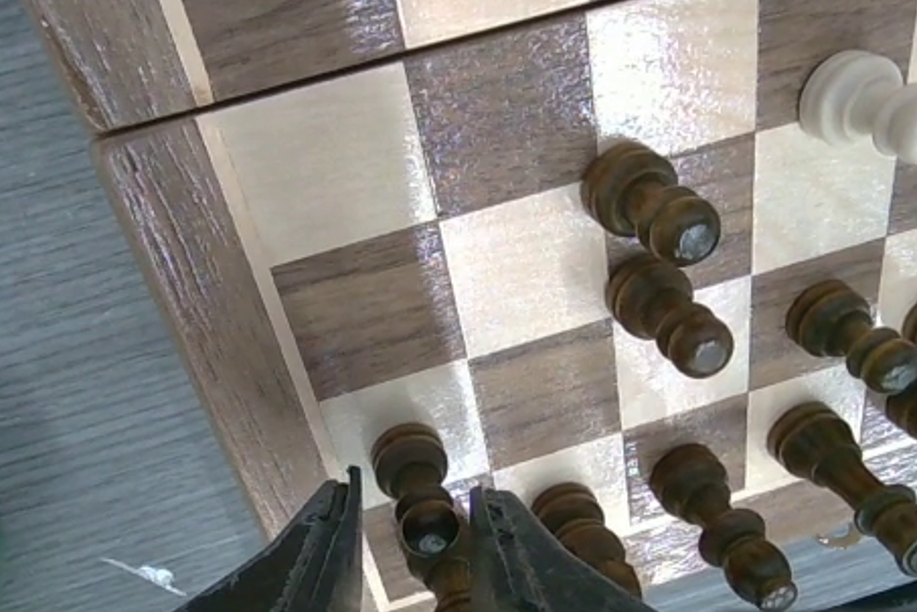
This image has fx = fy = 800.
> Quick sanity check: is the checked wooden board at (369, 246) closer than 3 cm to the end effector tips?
No.
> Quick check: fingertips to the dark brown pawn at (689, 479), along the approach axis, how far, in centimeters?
~1.8 cm.
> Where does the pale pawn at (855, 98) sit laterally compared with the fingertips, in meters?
Right: 0.075 m.
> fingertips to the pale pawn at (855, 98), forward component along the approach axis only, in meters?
~0.043 m.
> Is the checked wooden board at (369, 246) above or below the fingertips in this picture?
Above.
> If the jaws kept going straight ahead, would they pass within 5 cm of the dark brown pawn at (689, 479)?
No.
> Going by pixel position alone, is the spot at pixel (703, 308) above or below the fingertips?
Above.
